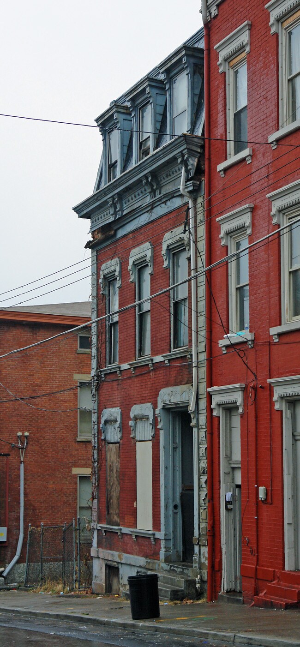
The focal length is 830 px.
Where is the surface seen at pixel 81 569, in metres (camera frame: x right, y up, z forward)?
(-2.33, -8.31, 28.14)

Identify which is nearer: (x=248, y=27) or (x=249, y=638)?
(x=249, y=638)

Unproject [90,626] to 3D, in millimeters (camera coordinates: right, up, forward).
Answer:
(-1069, -5451, 15031)

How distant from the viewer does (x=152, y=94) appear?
20.6 meters

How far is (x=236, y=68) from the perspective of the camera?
16891 millimetres

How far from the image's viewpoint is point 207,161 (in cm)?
1741

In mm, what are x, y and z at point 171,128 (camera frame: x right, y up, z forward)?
(492, 4555, 19531)

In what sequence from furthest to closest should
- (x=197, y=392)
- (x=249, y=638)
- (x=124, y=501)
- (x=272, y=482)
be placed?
(x=124, y=501), (x=197, y=392), (x=272, y=482), (x=249, y=638)

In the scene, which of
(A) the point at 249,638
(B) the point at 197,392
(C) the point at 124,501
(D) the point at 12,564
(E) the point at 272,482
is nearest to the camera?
(A) the point at 249,638

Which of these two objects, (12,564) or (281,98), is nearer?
(281,98)

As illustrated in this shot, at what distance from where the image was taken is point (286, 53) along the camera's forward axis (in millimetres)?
15008

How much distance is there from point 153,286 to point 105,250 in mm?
3416

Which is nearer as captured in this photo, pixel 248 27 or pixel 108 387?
pixel 248 27

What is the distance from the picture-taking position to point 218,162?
674 inches

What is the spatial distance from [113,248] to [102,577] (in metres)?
8.73

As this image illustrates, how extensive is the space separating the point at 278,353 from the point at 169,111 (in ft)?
25.5

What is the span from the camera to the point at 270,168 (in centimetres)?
1524

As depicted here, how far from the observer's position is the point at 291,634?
35.4ft

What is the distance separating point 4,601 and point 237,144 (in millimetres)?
13944

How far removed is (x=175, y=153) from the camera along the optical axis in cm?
1822

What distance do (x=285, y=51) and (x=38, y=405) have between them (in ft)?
65.8

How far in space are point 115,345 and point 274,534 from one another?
29.5 feet

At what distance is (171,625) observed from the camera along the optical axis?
13.0m
